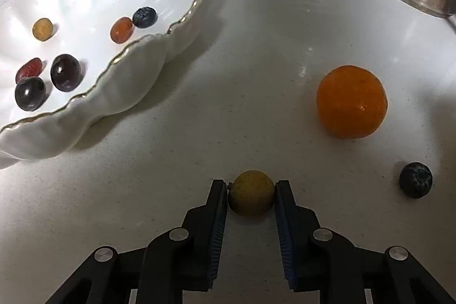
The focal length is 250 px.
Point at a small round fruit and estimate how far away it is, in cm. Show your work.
Position in the image: (251, 189)
Opposite edges: (251, 170), (251, 216)
Apparent size = 216 - 170 = 46 px
Actual size ~ 2.2 cm
Distance from the camera = focal length * actual size / apparent size = 250 * 2.2 / 46 = 12.0 cm
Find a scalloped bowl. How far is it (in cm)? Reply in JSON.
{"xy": [39, 132], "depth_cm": 8.0}
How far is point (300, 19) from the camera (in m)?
0.22
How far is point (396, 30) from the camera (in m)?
0.23
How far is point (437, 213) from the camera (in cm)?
11.8
